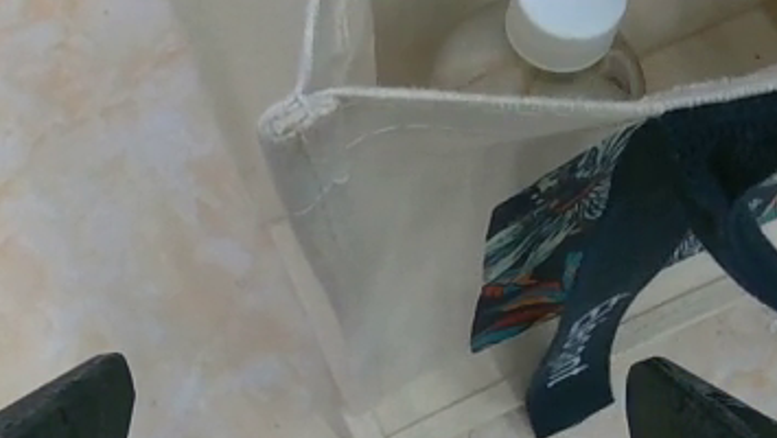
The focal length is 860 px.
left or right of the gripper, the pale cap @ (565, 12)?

right

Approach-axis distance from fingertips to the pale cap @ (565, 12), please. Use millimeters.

approximately 117 millimeters

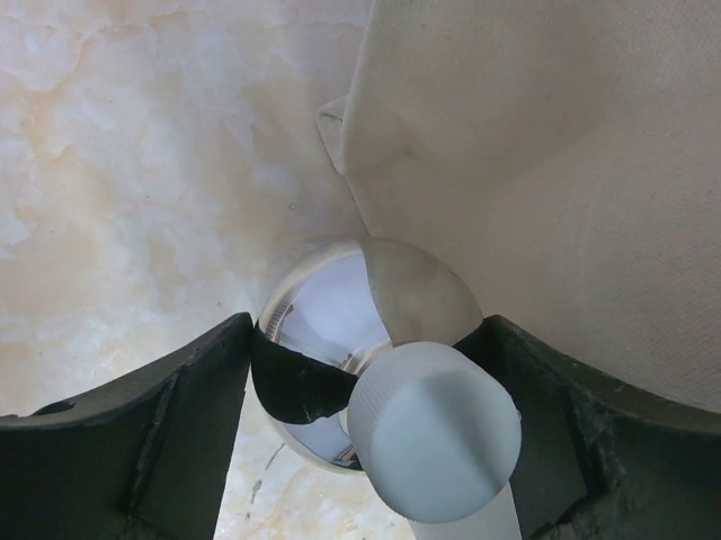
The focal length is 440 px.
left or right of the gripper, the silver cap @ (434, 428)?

right

